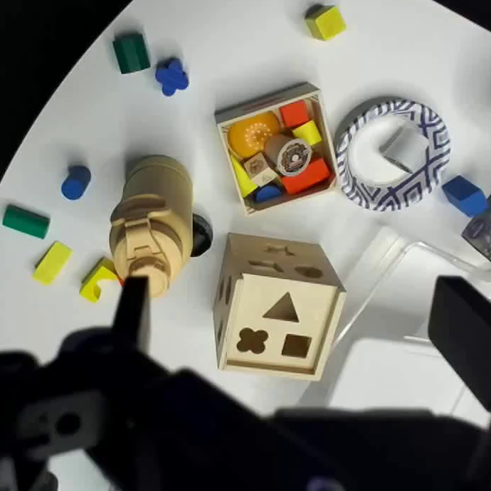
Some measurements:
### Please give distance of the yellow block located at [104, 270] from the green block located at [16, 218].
14.3 centimetres

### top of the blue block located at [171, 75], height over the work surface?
3.7 centimetres

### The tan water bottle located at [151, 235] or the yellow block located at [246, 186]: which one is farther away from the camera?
the yellow block

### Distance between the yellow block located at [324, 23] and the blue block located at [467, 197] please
30.2 centimetres

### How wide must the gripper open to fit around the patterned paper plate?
15.4 centimetres

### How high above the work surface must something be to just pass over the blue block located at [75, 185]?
6.2 centimetres

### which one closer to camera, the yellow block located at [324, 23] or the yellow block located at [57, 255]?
the yellow block located at [324, 23]

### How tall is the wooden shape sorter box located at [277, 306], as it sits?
14.1 centimetres

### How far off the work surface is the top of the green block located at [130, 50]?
4.3 centimetres

